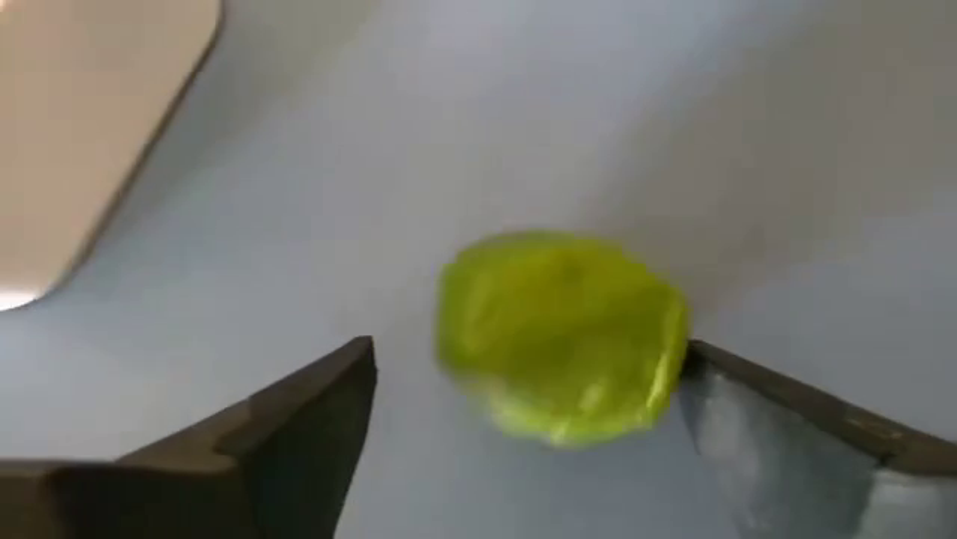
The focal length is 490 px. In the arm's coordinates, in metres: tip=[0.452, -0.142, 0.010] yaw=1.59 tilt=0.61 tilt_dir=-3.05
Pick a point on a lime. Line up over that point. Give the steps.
Lime: pixel (561, 337)
Where the gripper would land: (527, 359)
Gap right in the picture ≈ 0.006 m
Gap up in the picture ≈ 0.002 m
Picture right, in the arm's axes = (cos(yaw), sin(yaw)) = (cos(1.59), sin(1.59)) = (-0.019, 1.000)
Picture up, in the arm's axes = (-sin(yaw), cos(yaw)) = (-1.000, -0.019)
Move = gap right × picture right + gap up × picture up = 0.006 × (-0.019, 1.000) + 0.002 × (-1.000, -0.019) = (-0.002, 0.006) m
Goal = tip + move = (0.452, -0.142) + (-0.002, 0.006) = (0.450, -0.136) m
Length of the move = √((-0.002)² + 0.006²) = 0.006 m
Lined up to begin with (within 0.02 m)? 0.006 < 0.02, so yes
